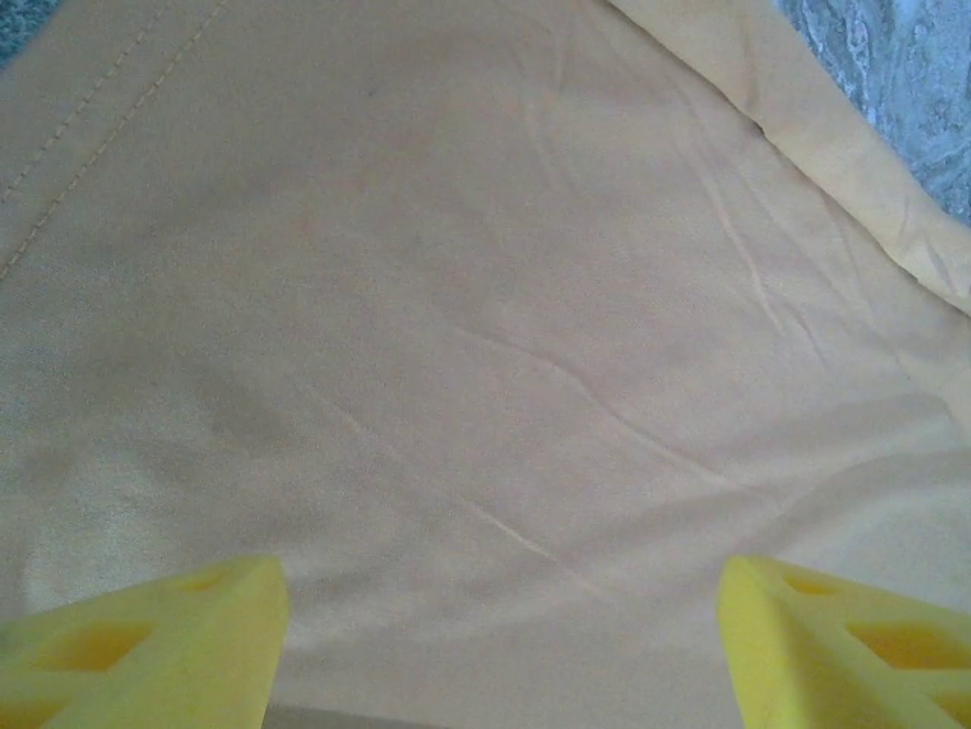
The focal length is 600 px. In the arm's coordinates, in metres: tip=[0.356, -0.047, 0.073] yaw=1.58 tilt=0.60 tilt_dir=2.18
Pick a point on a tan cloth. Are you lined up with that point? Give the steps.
Tan cloth: at (457, 307)
Going straight down, the gripper lands at: (381, 485)
Error right in the picture ~ 0.020 m
Error up in the picture ~ 0.042 m
Picture right, in the arm's axes = (cos(yaw), sin(yaw)) = (cos(1.58), sin(1.58)) = (-0.009, 1.000)
Picture up, in the arm's axes = (-sin(yaw), cos(yaw)) = (-1.000, -0.009)
Move = error right * picture right + error up * picture up = 0.020 * (-0.009, 1.000) + 0.042 * (-1.000, -0.009) = (-0.042, 0.020) m
Goal = tip + move = (0.356, -0.047) + (-0.042, 0.020) = (0.314, -0.027) m
Length of the move = sqrt((-0.042)**2 + 0.020**2) = 0.047 m
Lined up (within 0.02 m)? 0.047 >= 0.02, so no
